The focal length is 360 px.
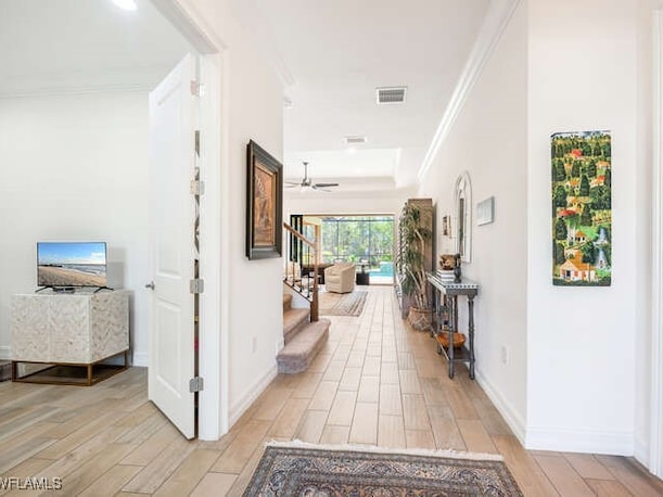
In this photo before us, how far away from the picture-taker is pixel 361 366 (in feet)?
11.8

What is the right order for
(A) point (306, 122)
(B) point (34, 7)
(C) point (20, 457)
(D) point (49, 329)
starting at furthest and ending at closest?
(A) point (306, 122), (D) point (49, 329), (B) point (34, 7), (C) point (20, 457)

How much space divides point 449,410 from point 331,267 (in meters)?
7.39

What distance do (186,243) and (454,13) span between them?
8.08 ft

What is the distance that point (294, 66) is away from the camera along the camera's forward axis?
3.34m

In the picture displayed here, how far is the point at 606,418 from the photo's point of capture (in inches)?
80.8

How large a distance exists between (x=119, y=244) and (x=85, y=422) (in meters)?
1.72

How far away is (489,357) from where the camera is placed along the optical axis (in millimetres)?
2911

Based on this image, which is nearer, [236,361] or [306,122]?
[236,361]

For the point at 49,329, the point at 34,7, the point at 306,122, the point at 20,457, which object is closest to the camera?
the point at 20,457

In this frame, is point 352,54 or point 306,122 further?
point 306,122

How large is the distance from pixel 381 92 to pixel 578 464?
3.54 m

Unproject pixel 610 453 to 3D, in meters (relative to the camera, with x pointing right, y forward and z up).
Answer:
(1.56, 2.04, -1.14)

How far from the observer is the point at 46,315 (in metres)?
3.10

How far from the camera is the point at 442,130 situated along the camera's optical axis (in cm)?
494

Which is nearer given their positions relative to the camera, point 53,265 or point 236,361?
point 236,361

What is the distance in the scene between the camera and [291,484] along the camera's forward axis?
1.76 m

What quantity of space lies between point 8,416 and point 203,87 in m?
2.61

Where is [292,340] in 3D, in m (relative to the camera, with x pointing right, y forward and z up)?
(-0.42, 3.92, -0.99)

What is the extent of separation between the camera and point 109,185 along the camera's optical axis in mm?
3575

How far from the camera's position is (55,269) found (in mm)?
3309

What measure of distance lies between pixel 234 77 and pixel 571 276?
7.89 feet

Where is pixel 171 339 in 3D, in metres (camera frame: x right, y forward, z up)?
(-1.05, 2.37, -0.59)
